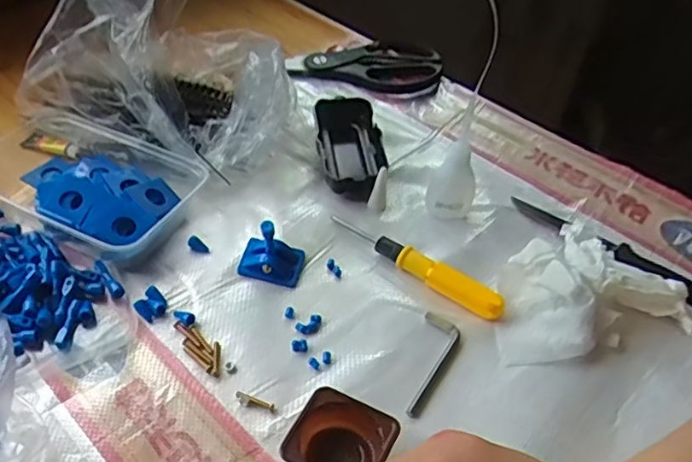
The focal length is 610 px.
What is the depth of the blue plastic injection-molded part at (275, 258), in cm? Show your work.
Endpoints: (247, 244), (304, 267)
Actual size ≈ 4.5 cm
Size in pixels = √((304 - 247)² + (267 - 244)²) = 61 px
Distance from the camera = focal length × actual size / size in pixels = 610 × 4.5 / 61 = 45.0 cm
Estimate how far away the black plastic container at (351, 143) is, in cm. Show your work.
Endpoints: (340, 97), (362, 202)
Actual size ≈ 9.1 cm
Size in pixels = √((362 - 340)² + (202 - 97)²) = 107 px
Distance from the camera = focal length × actual size / size in pixels = 610 × 9.1 / 107 = 51.9 cm
